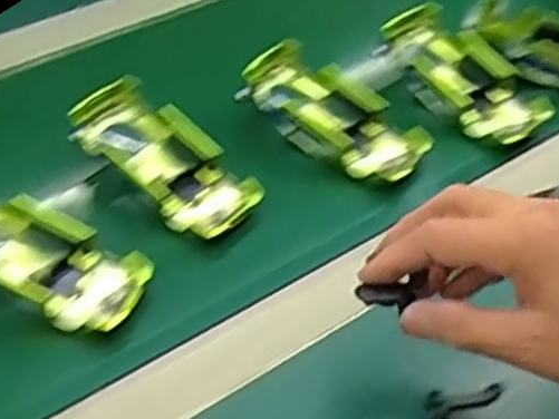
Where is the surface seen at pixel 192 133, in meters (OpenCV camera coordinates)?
(-0.058, -0.051, 0.512)

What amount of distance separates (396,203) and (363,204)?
0.078 feet

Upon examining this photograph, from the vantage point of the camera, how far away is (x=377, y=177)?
514mm

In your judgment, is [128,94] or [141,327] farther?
[128,94]

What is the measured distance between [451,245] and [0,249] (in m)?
0.274

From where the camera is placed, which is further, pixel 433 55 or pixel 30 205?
pixel 433 55

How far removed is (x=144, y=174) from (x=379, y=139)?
0.167 m

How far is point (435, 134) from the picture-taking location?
557mm

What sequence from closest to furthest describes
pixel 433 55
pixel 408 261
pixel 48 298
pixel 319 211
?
pixel 408 261 → pixel 48 298 → pixel 319 211 → pixel 433 55

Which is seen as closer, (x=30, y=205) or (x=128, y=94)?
(x=30, y=205)

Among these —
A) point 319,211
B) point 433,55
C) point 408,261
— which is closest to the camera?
point 408,261

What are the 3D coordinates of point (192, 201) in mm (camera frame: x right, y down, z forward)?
(-57, -6, 505)

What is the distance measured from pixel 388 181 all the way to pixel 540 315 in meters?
0.221

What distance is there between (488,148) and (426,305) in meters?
0.236

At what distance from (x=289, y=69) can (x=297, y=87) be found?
0.015 meters

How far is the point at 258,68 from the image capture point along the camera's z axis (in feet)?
1.749

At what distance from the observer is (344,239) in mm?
515

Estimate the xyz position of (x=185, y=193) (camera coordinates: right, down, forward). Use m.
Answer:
(-0.062, -0.011, 0.507)

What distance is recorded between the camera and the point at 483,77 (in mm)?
594

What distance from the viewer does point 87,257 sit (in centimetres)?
45.8

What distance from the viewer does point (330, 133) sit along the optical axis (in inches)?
20.18

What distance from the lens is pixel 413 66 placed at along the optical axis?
0.570 metres

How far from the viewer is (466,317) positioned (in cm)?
32.2
